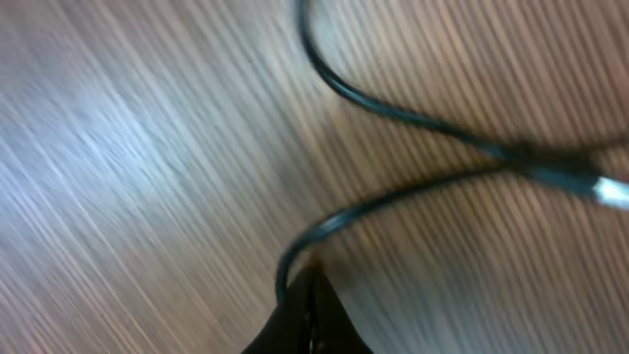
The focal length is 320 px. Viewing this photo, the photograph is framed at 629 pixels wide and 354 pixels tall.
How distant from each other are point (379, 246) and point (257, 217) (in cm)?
3.8

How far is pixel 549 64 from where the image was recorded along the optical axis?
81 millimetres

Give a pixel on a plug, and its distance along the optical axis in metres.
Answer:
(590,184), 0.085 metres

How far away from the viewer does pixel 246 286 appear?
0.339ft

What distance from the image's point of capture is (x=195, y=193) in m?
0.098

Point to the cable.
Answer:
(393,198)

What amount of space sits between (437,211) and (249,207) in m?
0.056

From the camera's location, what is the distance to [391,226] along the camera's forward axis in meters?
0.094

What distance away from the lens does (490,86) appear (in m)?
0.084

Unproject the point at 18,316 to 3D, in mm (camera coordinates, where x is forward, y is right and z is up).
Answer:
(115, -108, -51)

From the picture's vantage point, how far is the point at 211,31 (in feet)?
0.288

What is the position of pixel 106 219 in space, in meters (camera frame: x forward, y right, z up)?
(0.103, -0.068, -0.014)

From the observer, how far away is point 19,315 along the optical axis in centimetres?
11.5

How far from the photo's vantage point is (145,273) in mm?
106

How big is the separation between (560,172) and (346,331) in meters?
0.072

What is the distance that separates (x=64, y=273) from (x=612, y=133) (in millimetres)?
174
